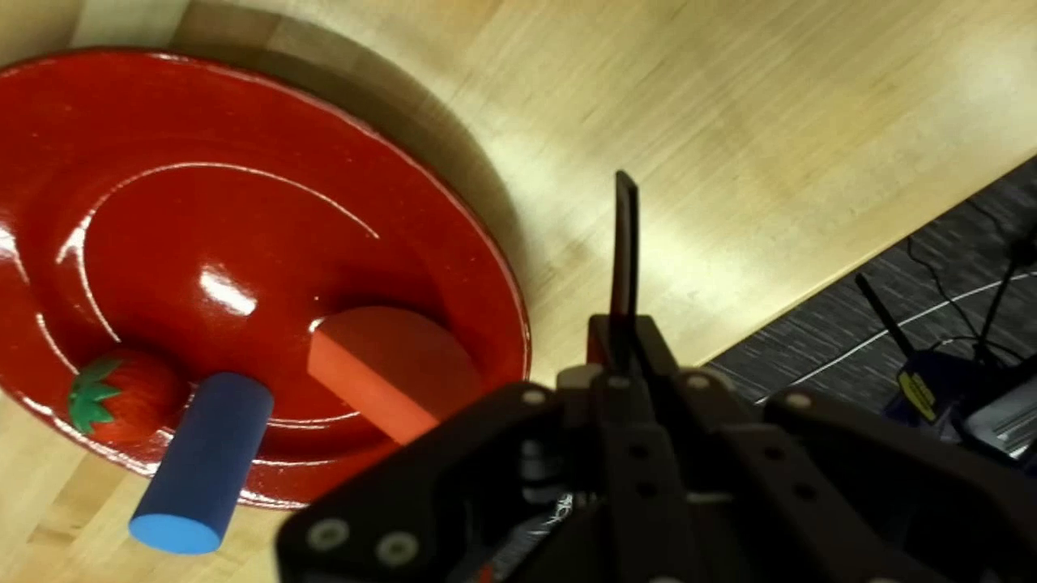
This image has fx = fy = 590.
The estimated width of the blue cylinder is 3.9 cm.
From where the picture was taken, the blue cylinder is about 27.5 cm away.
From the viewpoint of this photo, the red plate is 24.9 cm away.
